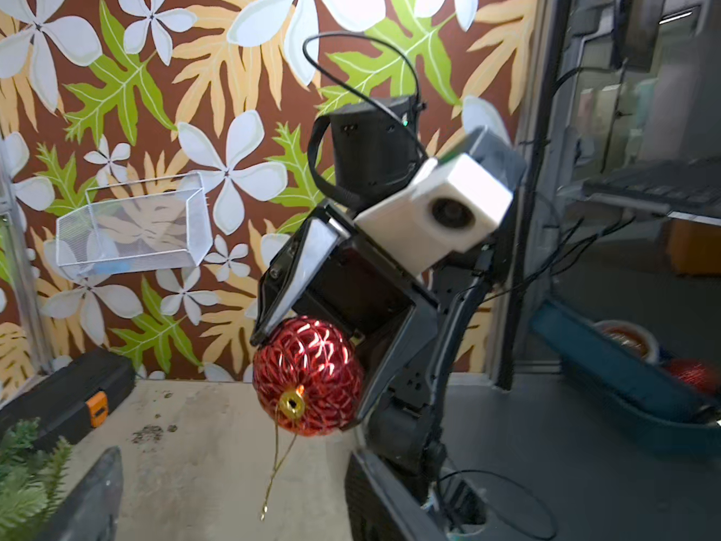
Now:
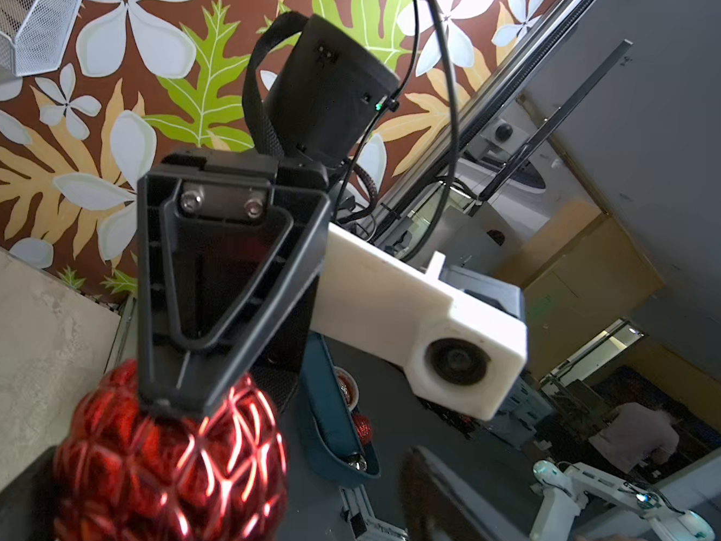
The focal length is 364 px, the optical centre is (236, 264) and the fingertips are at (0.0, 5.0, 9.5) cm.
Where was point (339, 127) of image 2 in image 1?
[385, 157]
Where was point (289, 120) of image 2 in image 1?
[354, 176]
